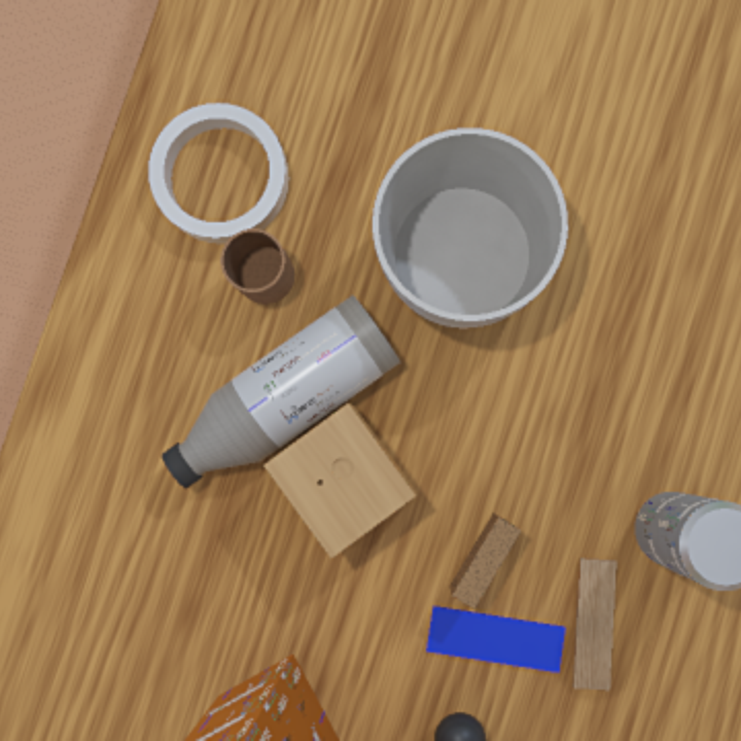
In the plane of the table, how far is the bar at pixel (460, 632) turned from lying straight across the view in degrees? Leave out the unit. 9
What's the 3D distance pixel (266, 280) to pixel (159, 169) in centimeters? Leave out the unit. 11
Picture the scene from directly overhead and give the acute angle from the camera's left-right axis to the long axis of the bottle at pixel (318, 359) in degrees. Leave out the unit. 35
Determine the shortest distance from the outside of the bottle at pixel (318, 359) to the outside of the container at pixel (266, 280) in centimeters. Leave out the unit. 3
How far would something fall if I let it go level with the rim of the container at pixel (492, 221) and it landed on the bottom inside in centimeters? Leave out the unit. 11
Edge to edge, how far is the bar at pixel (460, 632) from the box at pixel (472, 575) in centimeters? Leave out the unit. 1
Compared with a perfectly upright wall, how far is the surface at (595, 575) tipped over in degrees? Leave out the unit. 90
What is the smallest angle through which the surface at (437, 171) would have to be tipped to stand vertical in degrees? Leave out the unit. 5
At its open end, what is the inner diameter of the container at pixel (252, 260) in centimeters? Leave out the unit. 4
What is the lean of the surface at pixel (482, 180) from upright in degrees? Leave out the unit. 8
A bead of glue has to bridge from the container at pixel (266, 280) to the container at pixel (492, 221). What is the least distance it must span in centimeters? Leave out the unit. 6
